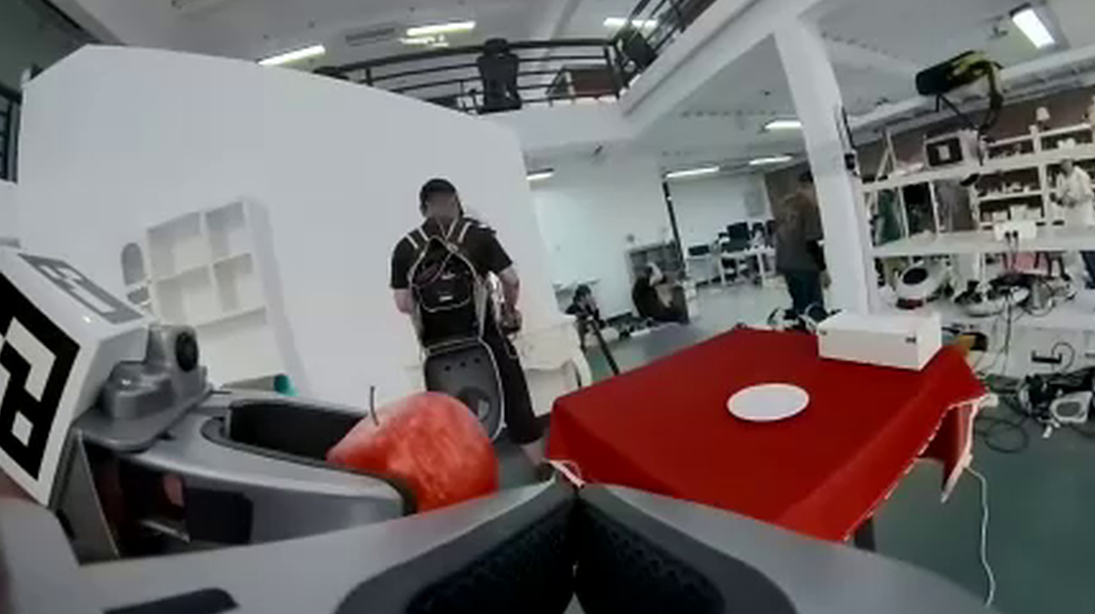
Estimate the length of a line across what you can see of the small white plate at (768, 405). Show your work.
Real size ~ 15.2 cm
Edges: (727, 404), (807, 404)
Size in pixels = 807 - 727 = 80 px
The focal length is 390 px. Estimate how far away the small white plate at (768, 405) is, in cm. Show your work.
Distance = focal length * real size / size in pixels = 390 * 15.2 / 80 = 74.1 cm
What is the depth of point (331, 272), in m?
2.13
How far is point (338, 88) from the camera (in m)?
2.07
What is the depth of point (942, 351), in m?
0.67
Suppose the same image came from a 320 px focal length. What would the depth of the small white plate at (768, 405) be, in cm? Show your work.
Distance = focal length * real size / size in pixels = 320 * 15.2 / 80 = 60.8 cm
